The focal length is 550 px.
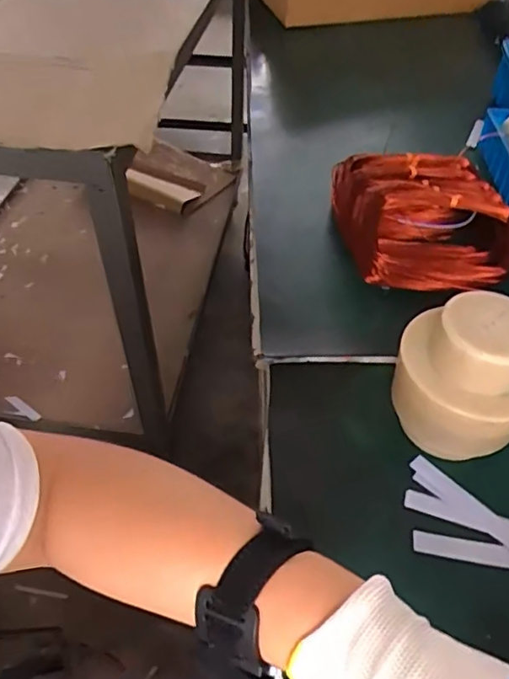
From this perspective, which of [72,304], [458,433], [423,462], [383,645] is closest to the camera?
[383,645]

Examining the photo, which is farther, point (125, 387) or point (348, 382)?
point (125, 387)

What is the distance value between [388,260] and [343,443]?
218mm

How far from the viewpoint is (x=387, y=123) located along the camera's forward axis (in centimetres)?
78.7

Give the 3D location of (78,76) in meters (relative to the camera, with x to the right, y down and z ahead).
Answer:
(-0.282, -0.424, 0.884)

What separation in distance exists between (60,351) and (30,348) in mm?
70

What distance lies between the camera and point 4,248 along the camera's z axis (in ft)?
5.104

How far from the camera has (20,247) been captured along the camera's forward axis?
157.2 cm

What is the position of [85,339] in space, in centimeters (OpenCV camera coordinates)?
(-37.4, 0.1, 123.4)

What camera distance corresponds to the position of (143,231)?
159.6 cm

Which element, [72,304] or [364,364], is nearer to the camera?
[364,364]

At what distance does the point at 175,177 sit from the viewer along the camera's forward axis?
1.876 m

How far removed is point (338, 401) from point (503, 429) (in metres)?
0.148

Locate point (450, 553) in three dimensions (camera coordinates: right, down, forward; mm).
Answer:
(149, 162, 423)

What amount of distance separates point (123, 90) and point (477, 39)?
81.7cm

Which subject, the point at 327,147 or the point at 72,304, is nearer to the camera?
the point at 327,147

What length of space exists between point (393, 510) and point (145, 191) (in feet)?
4.741

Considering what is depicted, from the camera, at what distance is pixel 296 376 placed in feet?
1.756

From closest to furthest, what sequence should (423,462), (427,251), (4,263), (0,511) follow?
(0,511) < (423,462) < (427,251) < (4,263)

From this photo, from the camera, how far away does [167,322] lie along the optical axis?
1.243 metres

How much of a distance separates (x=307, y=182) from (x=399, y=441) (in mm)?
430

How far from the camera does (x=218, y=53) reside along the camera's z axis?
216.1cm

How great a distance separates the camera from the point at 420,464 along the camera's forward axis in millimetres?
467
